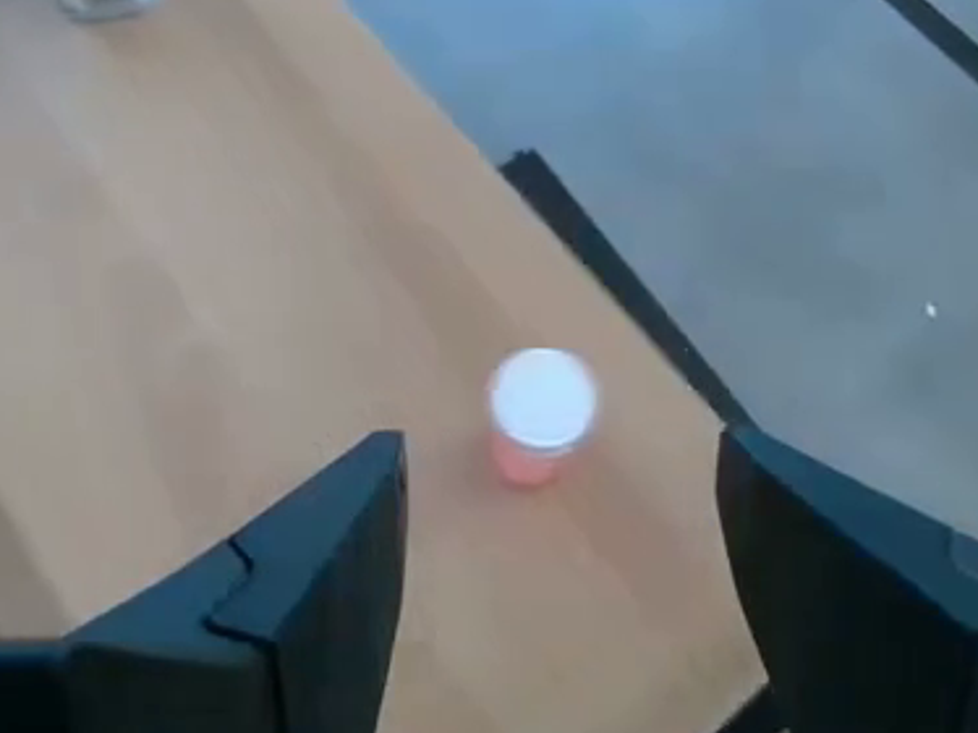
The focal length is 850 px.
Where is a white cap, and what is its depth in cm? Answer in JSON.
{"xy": [545, 396], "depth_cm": 21.5}
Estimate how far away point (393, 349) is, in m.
0.283
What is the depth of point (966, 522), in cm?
124.5
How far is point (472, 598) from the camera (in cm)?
25.4
